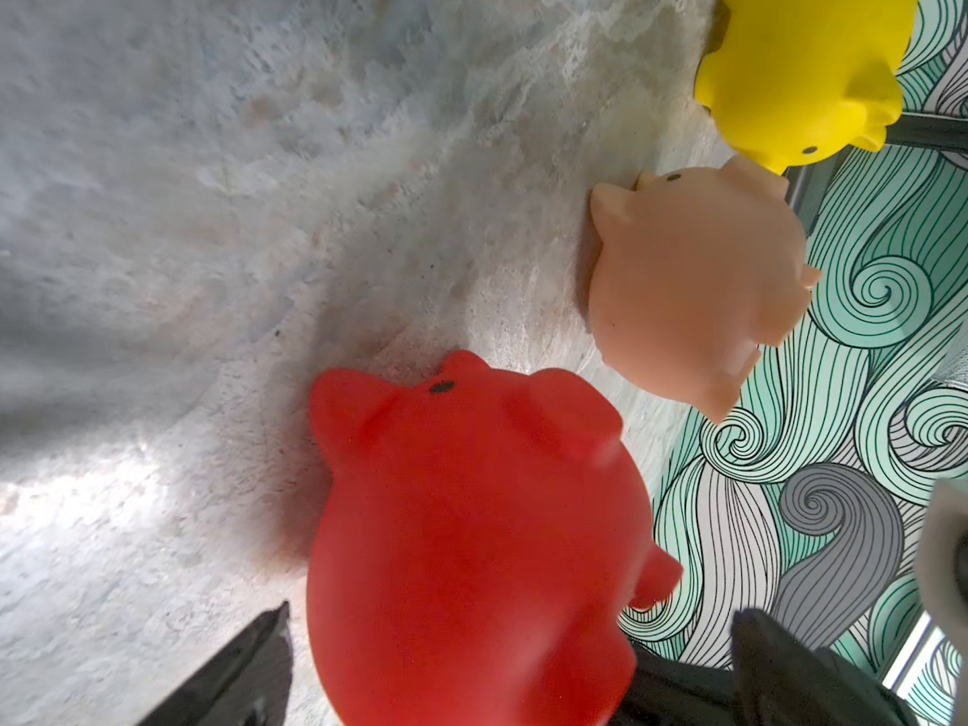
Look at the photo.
You point straight at the peach-pink piggy bank at (705,281) after moving 9 centimetres to the right and 3 centimetres up.
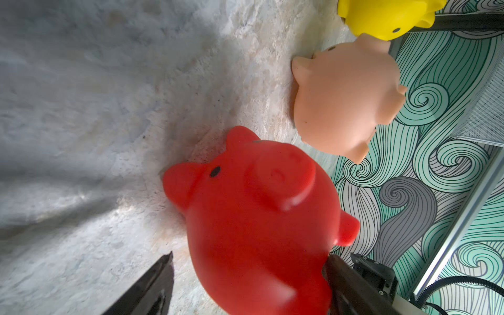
You point straight at the red pig after moving 0 centimetres to the right and 3 centimetres up.
